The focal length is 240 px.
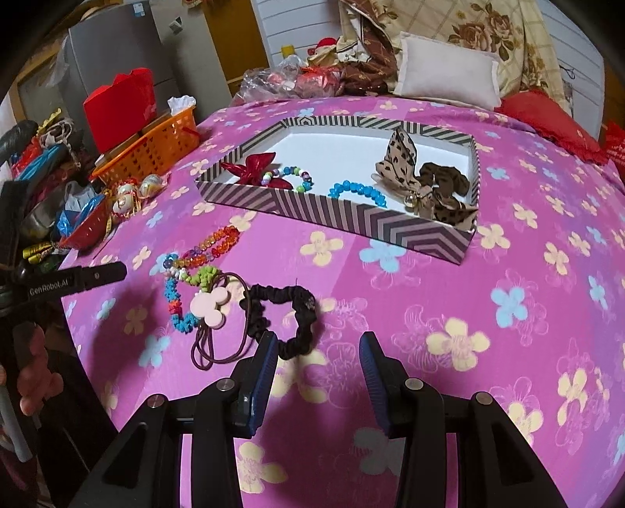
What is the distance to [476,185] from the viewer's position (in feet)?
0.590

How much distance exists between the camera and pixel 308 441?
12.0 cm

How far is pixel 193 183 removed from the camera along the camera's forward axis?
0.372 meters

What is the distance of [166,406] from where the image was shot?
62mm

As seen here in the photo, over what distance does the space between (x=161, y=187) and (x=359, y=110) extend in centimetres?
47.2

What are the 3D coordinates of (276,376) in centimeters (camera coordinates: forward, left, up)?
(14.9, 2.5, -6.5)

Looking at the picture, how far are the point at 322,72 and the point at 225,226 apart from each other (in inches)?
35.55

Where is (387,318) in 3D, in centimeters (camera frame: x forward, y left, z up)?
(15.9, -5.0, -2.8)

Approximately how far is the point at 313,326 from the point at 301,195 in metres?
0.112

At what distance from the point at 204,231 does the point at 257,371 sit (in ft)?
0.753

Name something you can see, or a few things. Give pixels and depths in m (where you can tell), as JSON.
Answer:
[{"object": "leopard bow", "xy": [402, 162], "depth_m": 0.214}, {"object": "pink mouse-shaped hair tie", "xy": [211, 307]}, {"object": "blue bead bracelet", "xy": [358, 192]}, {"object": "red bow", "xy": [252, 168], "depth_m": 0.293}, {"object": "rainbow bead bracelet", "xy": [213, 244]}, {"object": "striped box", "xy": [395, 226], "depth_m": 0.177}]

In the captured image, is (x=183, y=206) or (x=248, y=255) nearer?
(x=248, y=255)

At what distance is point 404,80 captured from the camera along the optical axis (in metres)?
0.621

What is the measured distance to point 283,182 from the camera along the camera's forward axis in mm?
267

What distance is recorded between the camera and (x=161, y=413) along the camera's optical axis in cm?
5.8

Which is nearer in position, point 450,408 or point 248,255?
point 450,408

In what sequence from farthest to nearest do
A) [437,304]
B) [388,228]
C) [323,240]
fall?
1. [323,240]
2. [388,228]
3. [437,304]

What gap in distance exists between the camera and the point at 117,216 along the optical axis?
356mm
